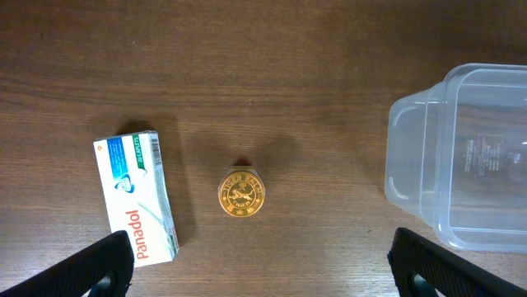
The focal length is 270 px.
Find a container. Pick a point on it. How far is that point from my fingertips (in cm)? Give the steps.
Where the fingertips would meet: at (261, 244), depth ≈ 9.5 cm
Container: at (480, 210), depth ≈ 29.5 cm
Forward = object depth - fingertip depth = 29.5 - 9.5 = 20.0 cm
Right of the fingertips ≈ 24.2 cm
Down from the fingertips ≈ 3.5 cm
Straight-line distance = √(forward² + right² + down²) = √(20.0² + 24.2² + 3.5²) = 31.6 cm
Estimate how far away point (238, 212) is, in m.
0.229
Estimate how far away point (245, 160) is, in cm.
27.6
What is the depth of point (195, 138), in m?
0.271
